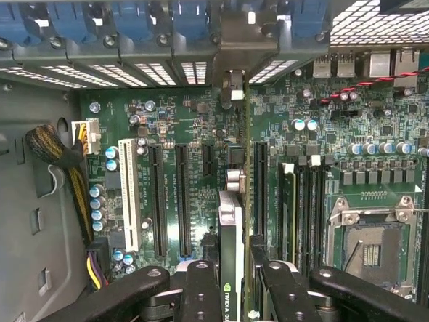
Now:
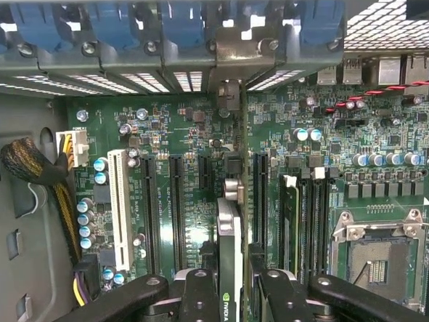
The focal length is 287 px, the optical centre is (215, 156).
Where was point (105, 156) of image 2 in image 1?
[116, 145]
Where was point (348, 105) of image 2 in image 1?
[342, 96]
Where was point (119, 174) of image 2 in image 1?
[129, 161]
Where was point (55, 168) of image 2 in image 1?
[73, 152]
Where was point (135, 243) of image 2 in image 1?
[143, 226]
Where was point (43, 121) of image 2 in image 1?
[60, 111]
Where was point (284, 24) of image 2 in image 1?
[278, 19]
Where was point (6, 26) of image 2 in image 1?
[41, 22]
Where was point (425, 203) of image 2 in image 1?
[416, 190]
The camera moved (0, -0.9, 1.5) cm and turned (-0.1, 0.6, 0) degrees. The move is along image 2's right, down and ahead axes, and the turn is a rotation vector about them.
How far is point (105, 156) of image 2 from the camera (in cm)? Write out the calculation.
In image 1: (116, 145)
Lens distortion: small
With the camera's turn undone = (116, 145) rotated by (0.1, -0.6, 0) degrees = (113, 144)
Parallax in y = 144 − 156 = -12 px
Pixels from centre = 144 − 156 = -12 px
Depth = (focal length × move down − pixels from centre × move ahead) / parallax = (287 × (-0.9) − (-12) × 1.5) / (-12) = (-258.3 − (-18)) / (-12) = -240.3 / (-12) = 20.0 cm
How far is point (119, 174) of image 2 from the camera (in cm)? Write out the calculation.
In image 1: (129, 161)
Lens distortion: small
With the camera's turn undone = (129, 161) rotated by (0.1, -0.6, 0) degrees = (126, 161)
Parallax in y = 161 − 174 = -13 px
Pixels from centre = 161 − 156 = 5 px
Depth = (focal length × move down − pixels from centre × move ahead) / parallax = (287 × (-0.9) − 5 × 1.5) / (-13) = (-258.3 − 7.5) / (-13) = -265.8 / (-13) = 20.4 cm
